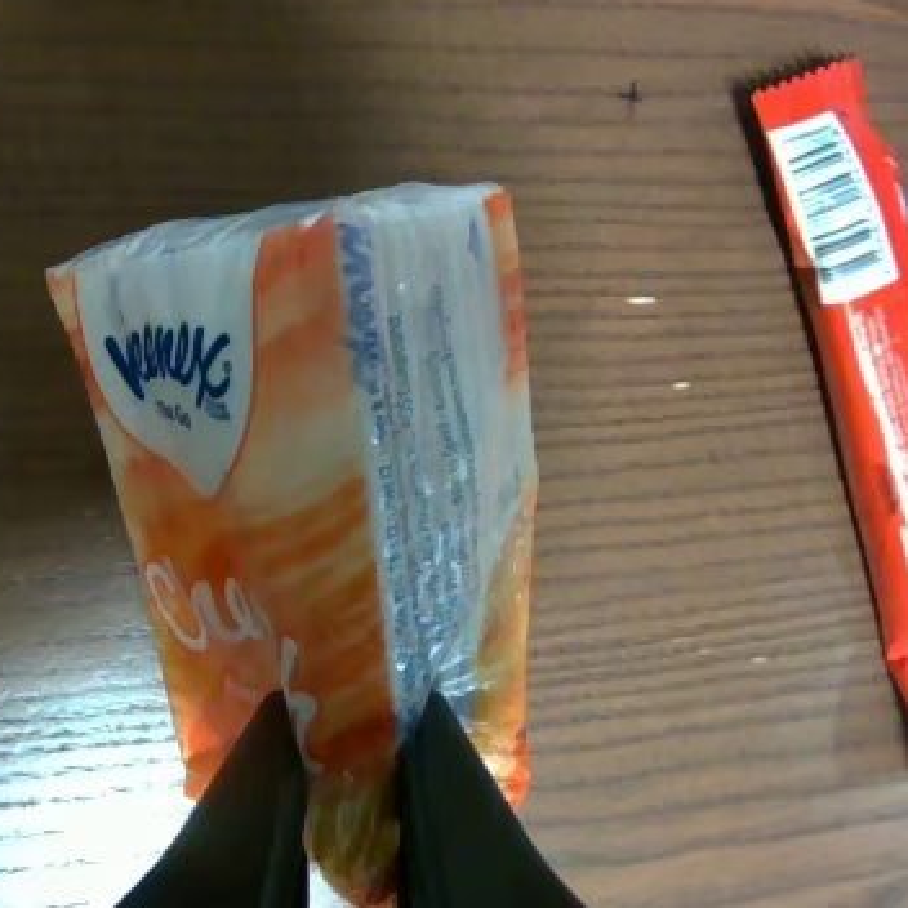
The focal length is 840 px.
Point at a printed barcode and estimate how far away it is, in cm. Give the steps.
Pixel: (824, 174)
Opposite edges: (805, 119), (863, 293)
Size in the image = sqrt((863 - 805)^2 + (293 - 119)^2) = 183 px
Real size ≈ 3.2 cm
Depth = focal length * real size / size in the image = 840 * 3.2 / 183 = 14.7 cm
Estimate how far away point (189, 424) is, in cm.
8.6
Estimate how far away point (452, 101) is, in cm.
13.6
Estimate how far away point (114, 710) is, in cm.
13.0
